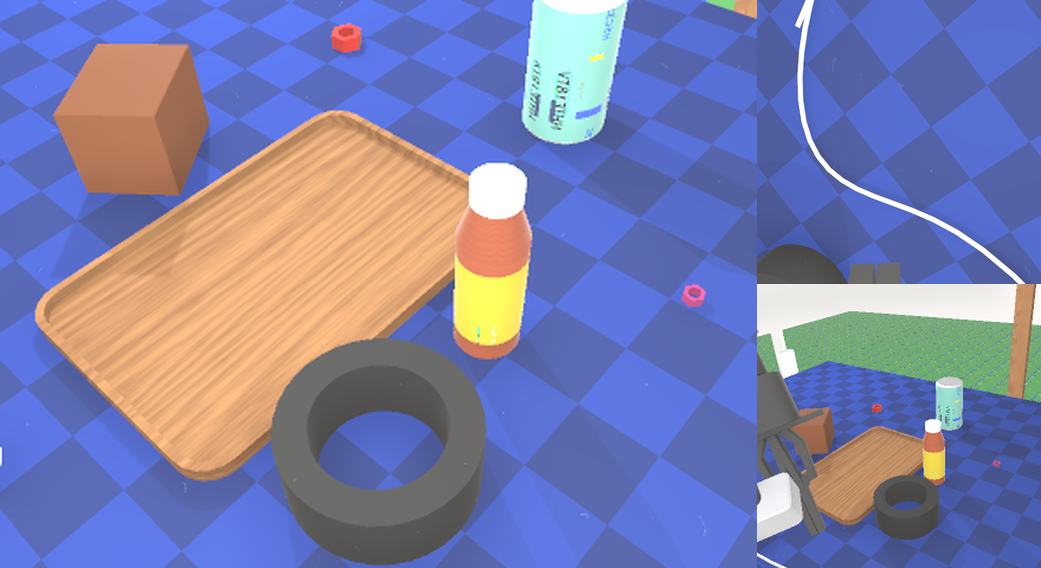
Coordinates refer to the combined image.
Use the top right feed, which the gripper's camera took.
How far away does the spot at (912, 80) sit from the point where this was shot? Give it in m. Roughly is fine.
Roughly 0.24 metres.
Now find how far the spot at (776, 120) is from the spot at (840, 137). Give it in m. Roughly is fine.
Roughly 0.07 metres.
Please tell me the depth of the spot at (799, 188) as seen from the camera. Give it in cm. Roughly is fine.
Roughly 29 centimetres.
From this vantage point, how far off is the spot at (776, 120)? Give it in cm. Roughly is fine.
Roughly 28 centimetres.
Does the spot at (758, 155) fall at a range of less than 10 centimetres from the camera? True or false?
False.
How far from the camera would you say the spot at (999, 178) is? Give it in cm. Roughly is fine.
Roughly 24 centimetres.
